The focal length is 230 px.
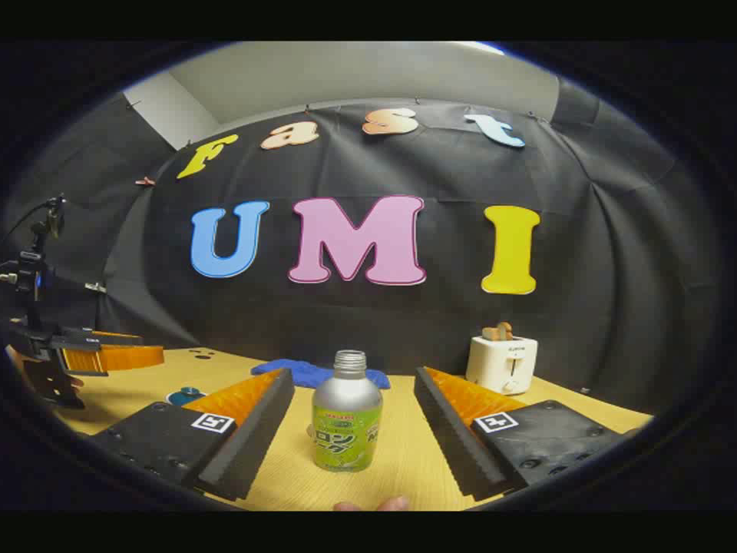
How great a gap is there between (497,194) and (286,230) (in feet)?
2.230

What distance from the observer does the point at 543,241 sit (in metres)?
0.571

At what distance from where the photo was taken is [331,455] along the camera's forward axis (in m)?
0.169

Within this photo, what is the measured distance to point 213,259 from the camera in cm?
67.3

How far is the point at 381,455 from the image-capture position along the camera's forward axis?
224 mm

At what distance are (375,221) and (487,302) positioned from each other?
40.3 cm

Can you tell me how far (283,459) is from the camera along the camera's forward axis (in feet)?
0.618

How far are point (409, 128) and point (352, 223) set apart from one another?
50.9cm

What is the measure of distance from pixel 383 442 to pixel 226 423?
12.45 inches

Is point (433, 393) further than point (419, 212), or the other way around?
point (419, 212)

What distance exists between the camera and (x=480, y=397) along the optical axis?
0.305ft

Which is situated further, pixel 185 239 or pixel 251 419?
pixel 185 239

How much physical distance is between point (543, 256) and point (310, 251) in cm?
72.7

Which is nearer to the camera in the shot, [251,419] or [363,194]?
[251,419]

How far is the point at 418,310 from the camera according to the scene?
23.84 inches

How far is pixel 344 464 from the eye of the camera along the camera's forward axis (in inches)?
6.50

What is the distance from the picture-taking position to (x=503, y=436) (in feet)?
0.166

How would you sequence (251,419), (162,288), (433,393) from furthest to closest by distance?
(162,288), (433,393), (251,419)

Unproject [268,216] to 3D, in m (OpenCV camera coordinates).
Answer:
(-0.319, -0.228, 0.679)

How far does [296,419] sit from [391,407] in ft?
0.642

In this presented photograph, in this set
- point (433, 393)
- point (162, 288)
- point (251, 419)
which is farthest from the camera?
point (162, 288)

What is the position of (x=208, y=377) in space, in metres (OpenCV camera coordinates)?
(-0.422, 0.294, 0.441)

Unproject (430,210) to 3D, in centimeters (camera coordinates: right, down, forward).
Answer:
(17.8, -21.7, 62.3)
